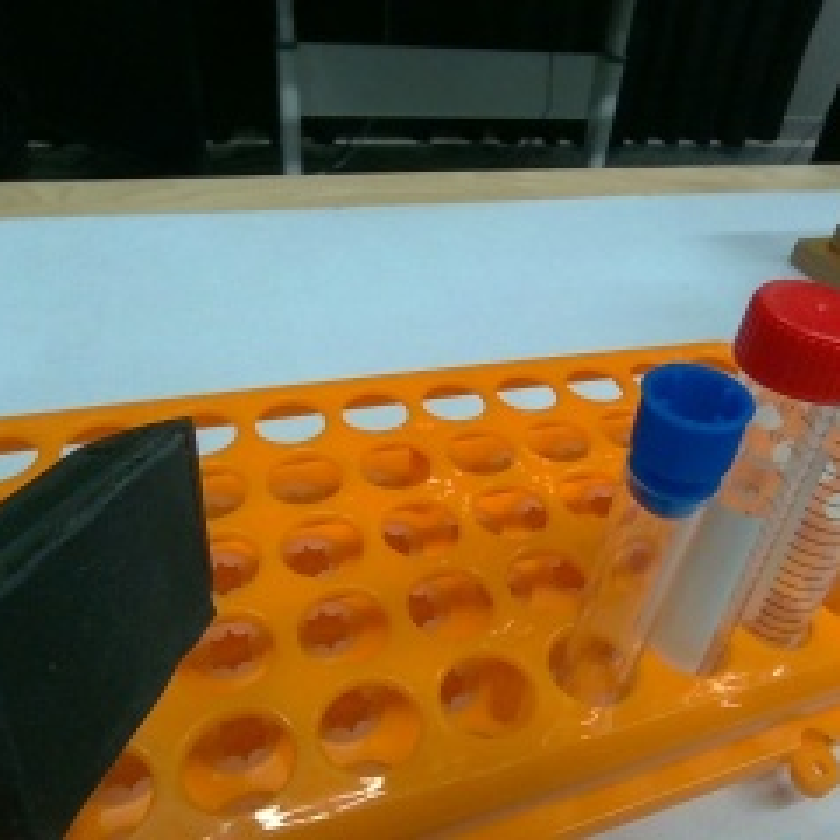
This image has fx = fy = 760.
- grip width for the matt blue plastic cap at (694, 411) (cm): 1.5
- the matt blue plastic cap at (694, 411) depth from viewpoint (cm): 11.0
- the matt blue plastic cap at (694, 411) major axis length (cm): 2.3
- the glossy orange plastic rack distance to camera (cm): 14.3
